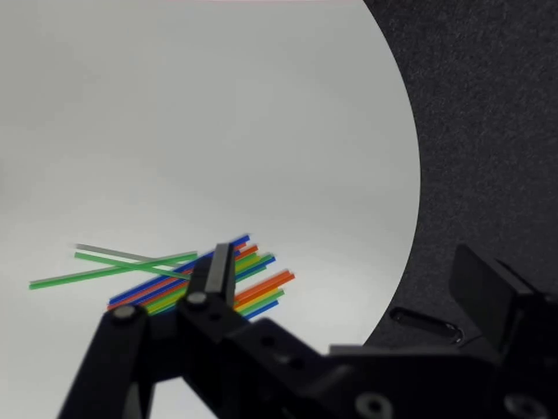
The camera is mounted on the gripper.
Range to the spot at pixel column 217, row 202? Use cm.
roughly 59.7cm
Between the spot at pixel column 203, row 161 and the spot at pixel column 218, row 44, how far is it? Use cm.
roughly 15.6cm
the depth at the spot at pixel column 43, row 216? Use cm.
roughly 53.1cm
